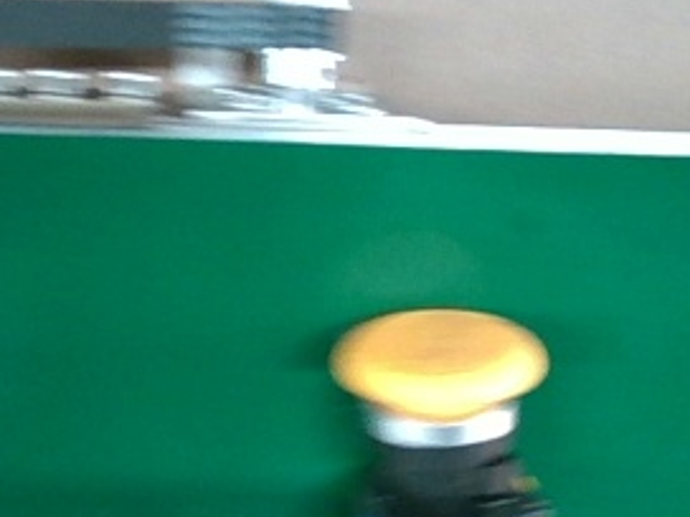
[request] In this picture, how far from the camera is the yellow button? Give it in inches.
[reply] Approximately 8.1 in.
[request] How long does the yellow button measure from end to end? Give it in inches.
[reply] Approximately 1.9 in.
